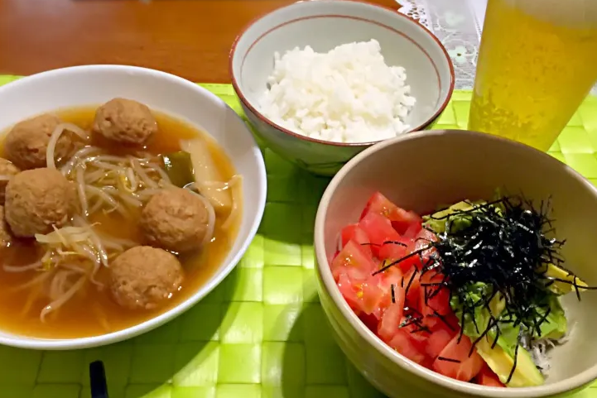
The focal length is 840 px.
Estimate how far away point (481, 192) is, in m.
0.41
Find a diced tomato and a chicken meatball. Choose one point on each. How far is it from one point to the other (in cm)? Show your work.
Diced tomato: at (391, 213), depth: about 39.9 cm
Chicken meatball: at (145, 277), depth: about 39.2 cm
Offset in the image plane: about 12.0 cm
Depth offset = 39.9 - 39.2 = 0.7 cm
Total distance = sqrt(offset in the image plane^2 + depth offset^2) = sqrt(12.0^2 + 0.7^2) = 12.0 cm
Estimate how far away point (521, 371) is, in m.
0.34
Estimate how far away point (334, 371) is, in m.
0.39
